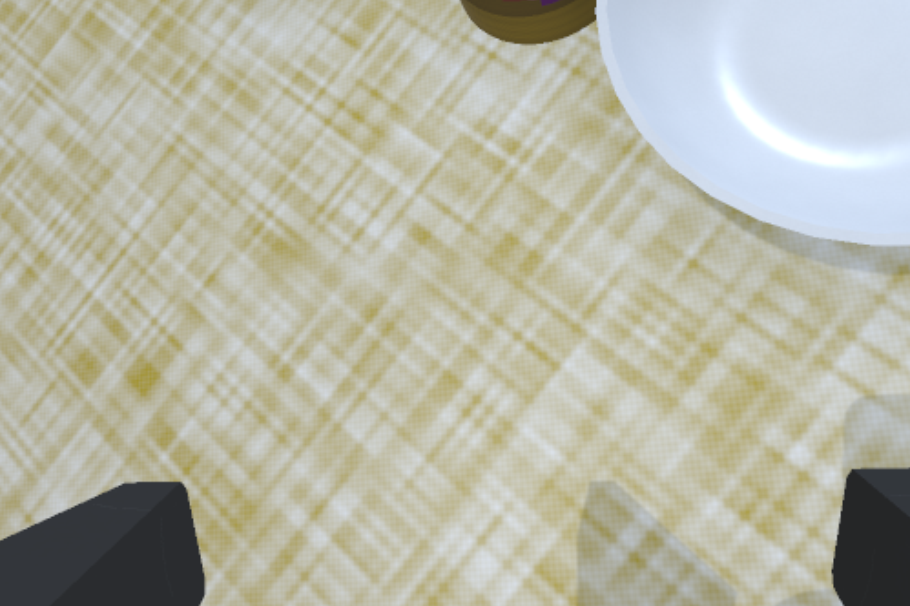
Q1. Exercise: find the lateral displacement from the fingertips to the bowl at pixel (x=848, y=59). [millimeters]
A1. right: 99

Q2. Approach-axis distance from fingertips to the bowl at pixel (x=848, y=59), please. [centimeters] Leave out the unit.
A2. 15.5

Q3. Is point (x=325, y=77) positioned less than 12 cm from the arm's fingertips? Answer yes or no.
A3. no

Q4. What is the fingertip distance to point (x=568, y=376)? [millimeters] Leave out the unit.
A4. 134

